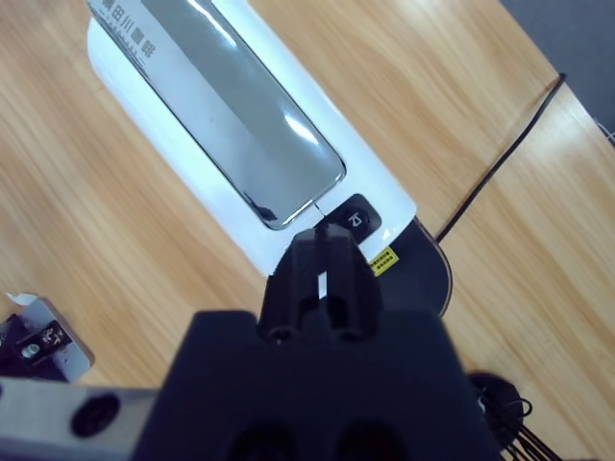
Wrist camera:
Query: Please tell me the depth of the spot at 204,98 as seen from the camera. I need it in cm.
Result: I'd estimate 13.9 cm.
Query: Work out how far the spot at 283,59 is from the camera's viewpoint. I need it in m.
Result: It's about 0.151 m away.
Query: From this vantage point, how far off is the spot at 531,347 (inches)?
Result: Around 14.3 in.
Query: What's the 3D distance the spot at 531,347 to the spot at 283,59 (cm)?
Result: roughly 43.1 cm
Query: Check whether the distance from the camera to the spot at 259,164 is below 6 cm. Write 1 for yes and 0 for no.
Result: 0
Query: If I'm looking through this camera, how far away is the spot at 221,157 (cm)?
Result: It's 14.1 cm away.
